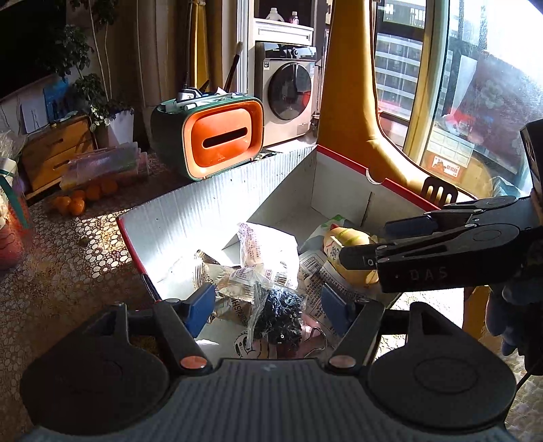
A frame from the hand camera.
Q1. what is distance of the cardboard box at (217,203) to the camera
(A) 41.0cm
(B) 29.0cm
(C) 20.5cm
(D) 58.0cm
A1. (B) 29.0cm

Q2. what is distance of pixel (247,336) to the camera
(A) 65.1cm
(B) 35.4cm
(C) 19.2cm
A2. (C) 19.2cm

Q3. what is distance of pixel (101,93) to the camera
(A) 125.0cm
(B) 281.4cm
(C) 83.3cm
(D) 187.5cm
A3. (A) 125.0cm

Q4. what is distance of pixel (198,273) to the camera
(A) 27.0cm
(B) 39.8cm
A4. (A) 27.0cm

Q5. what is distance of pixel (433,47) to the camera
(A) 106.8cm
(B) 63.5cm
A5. (B) 63.5cm

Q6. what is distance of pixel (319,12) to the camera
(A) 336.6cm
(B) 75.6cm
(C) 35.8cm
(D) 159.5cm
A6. (D) 159.5cm

